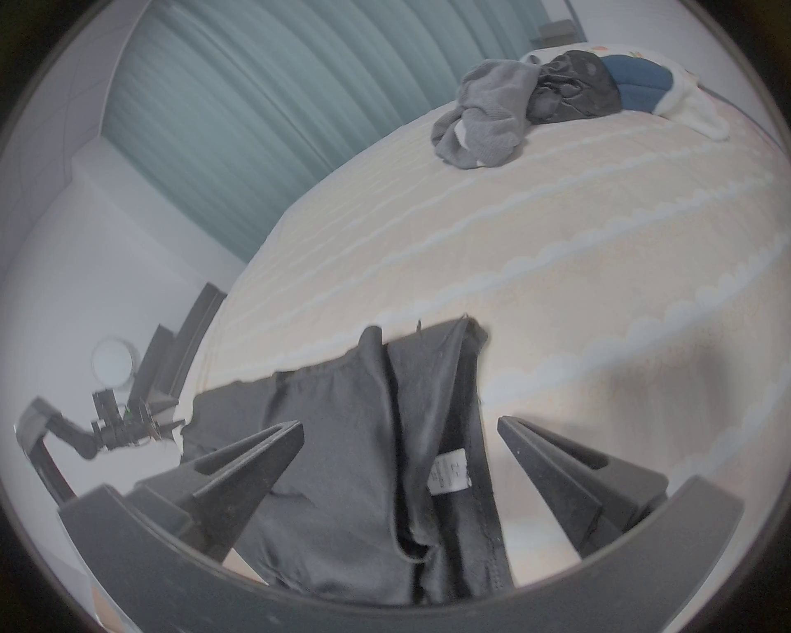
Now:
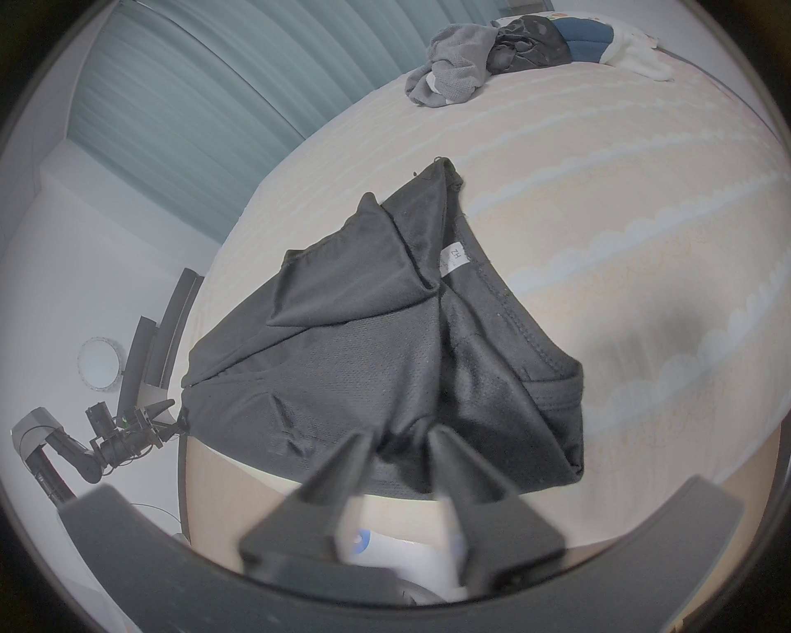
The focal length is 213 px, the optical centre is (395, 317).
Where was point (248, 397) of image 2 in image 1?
hidden
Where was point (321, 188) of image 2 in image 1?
[329, 259]
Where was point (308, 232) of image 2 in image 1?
[308, 321]
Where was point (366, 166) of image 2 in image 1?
[376, 247]
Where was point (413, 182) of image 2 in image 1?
[425, 336]
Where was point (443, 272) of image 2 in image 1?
[435, 492]
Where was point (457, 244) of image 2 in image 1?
[461, 453]
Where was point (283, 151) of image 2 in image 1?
[310, 180]
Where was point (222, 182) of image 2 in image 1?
[250, 204]
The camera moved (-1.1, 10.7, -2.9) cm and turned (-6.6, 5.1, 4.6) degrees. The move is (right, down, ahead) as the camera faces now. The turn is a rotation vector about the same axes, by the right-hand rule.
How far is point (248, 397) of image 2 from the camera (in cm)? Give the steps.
In image 1: hidden, so can't triangulate
Depth by eye ≈ 21.2 cm
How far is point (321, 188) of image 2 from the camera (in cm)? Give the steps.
In image 1: (329, 259)
Lens distortion: too large to triangulate
Depth by eye ≈ 33.1 cm
